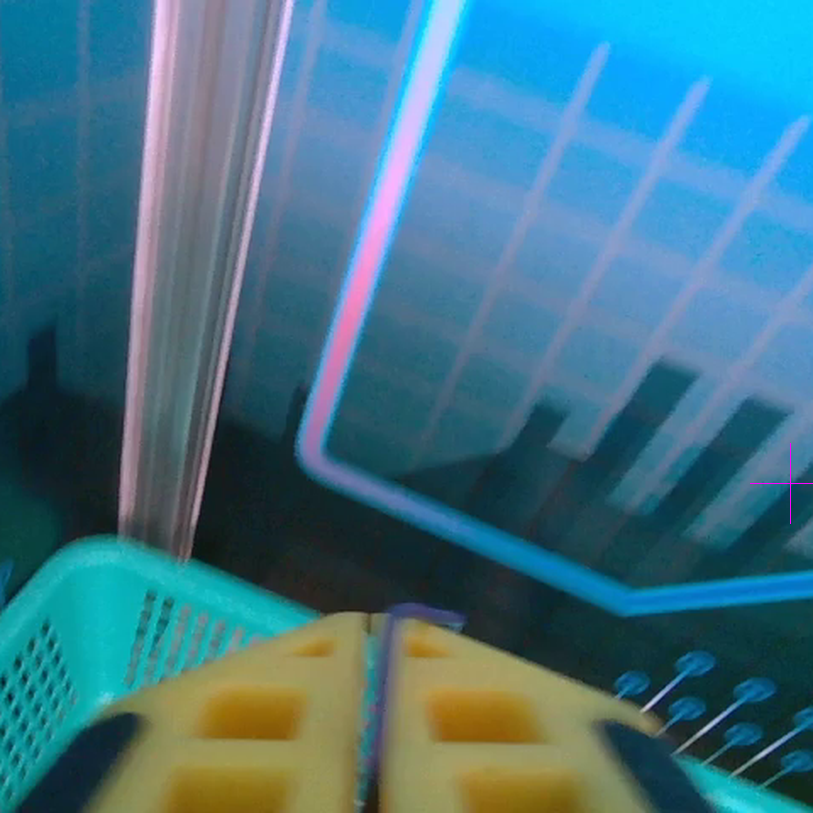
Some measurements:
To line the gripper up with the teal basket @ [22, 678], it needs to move 17.6 centimeters to the left.
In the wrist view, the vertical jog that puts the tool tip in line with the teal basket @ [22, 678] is 20.2 centimeters down.
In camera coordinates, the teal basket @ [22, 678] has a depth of 33.2 centimeters.
